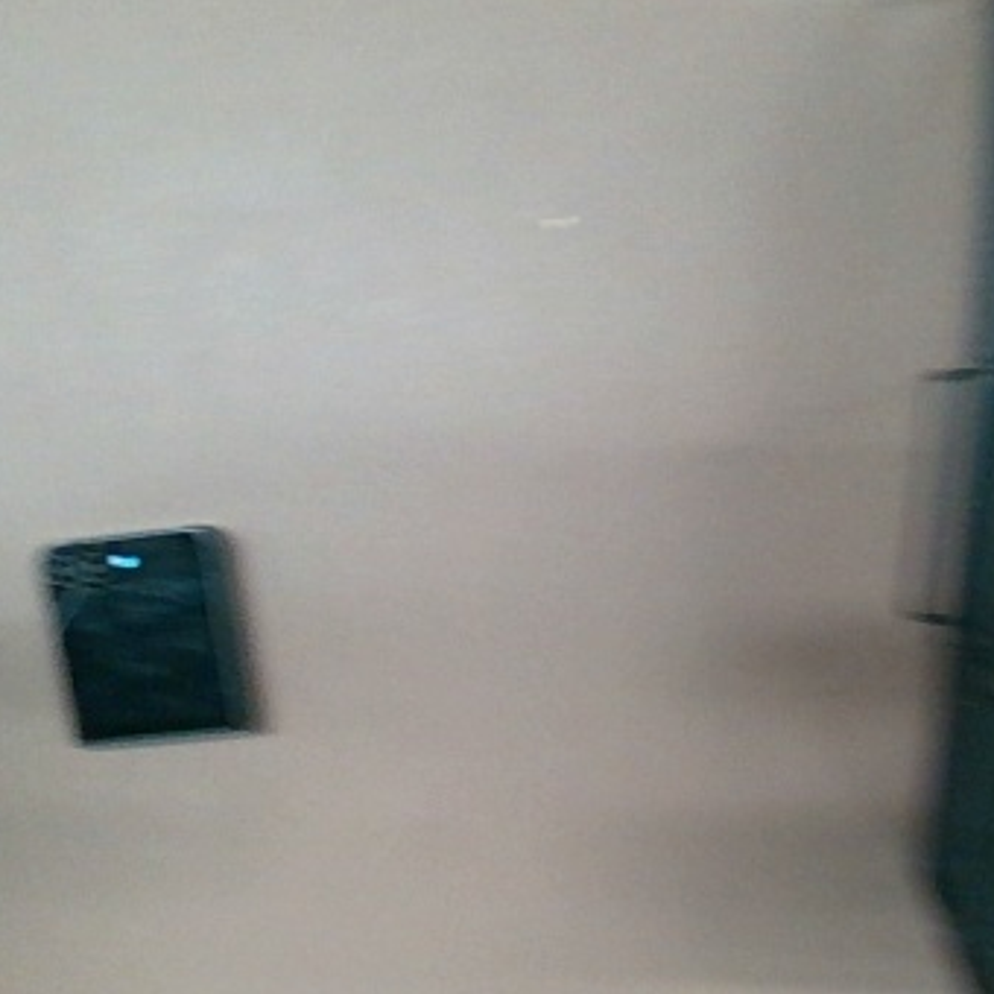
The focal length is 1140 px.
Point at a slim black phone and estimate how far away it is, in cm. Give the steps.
Location: (141, 603)
Edge pixels: (131, 532), (164, 734)
Span in the image = √((164 - 131)² + (734 - 532)²) = 205 px
Actual span ≈ 8.2 cm
Distance from the camera = focal length · actual span / span in the image = 1140 · 8.2 / 205 = 45.6 cm
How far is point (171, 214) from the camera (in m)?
0.423
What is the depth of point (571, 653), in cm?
44.3
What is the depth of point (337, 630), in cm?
45.1
